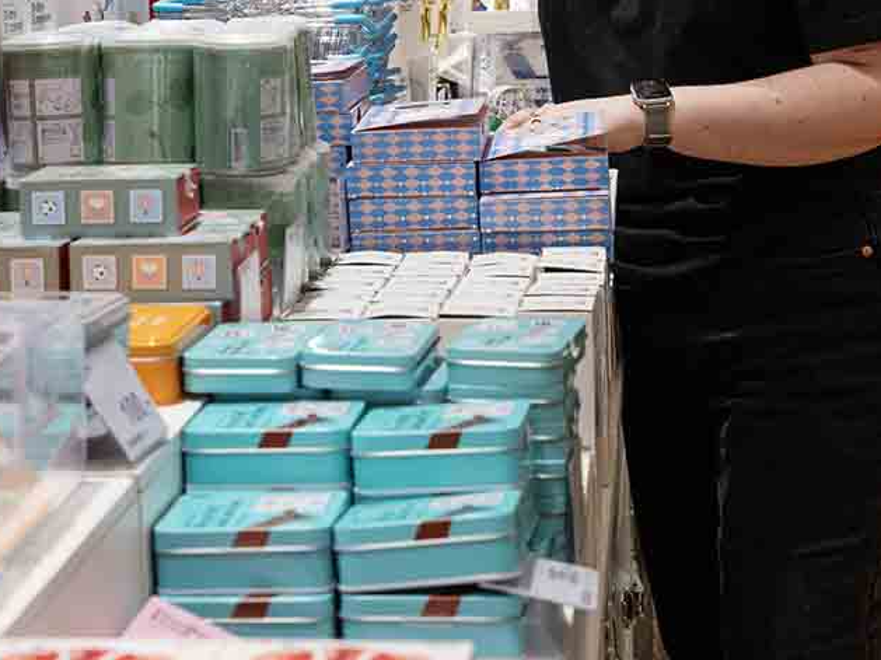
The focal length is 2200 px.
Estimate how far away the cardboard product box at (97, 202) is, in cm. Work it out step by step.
Opposite edges: (18, 205), (200, 199)
Actual size ≈ 20.6 cm
Size in pixels = √((200 - 18)² + (205 - 199)²) = 182 px
Distance = focal length × actual size / size in pixels = 2200 × 20.6 / 182 = 249.0 cm
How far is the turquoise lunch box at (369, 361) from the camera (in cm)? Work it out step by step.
Opposite edges: (299, 362), (434, 361)
Actual size ≈ 13.4 cm
Size in pixels = √((434 - 299)² + (362 - 361)²) = 135 px
Distance = focal length × actual size / size in pixels = 2200 × 13.4 / 135 = 218.4 cm
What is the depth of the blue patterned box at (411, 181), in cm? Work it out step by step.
Opposite edges: (345, 182), (477, 179)
Actual size ≈ 19.1 cm
Size in pixels = √((477 - 345)² + (182 - 179)²) = 132 px
Distance = focal length × actual size / size in pixels = 2200 × 19.1 / 132 = 318.3 cm
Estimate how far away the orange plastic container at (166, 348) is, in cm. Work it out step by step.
Opposite edges: (170, 302), (170, 406)
Actual size ≈ 10.4 cm
Size in pixels = 406 - 302 = 104 px
Distance = focal length × actual size / size in pixels = 2200 × 10.4 / 104 = 220.0 cm
